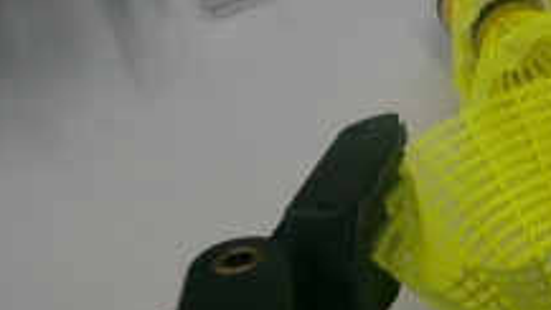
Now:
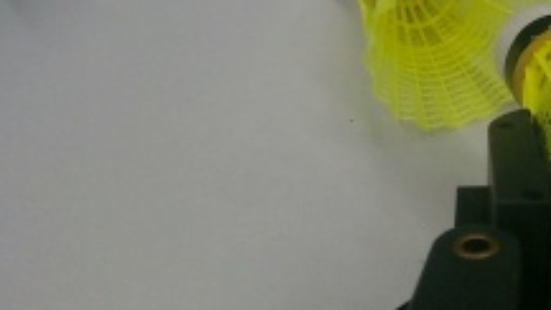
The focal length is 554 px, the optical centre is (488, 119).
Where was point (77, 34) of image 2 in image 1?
[182, 103]
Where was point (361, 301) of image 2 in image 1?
out of view
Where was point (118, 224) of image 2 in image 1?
out of view
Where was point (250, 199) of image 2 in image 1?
out of view
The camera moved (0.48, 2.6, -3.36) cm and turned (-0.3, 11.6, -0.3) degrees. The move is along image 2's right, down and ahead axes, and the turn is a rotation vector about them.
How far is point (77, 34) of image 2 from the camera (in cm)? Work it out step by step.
In image 1: (182, 103)
Lens distortion: small
Corrected for the turn = (182, 103) rotated by (0.3, -11.6, 0.3) degrees = (15, 95)
Shift in x = 15 − 77 = -62 px
Pixels from centre = 15 − 488 = -473 px
Depth = (focal length × move right − pixels from centre × move ahead) / shift = (554 × 0.48 − (-473) × (-3.36)) / (-62) = (265.92 − 1589.28) / (-62) = -1323.36 / (-62) = 21.3 cm
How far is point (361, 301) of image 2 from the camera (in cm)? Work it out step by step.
In image 1: out of view, so can't triangulate
Estimated depth ≈ 15.2 cm
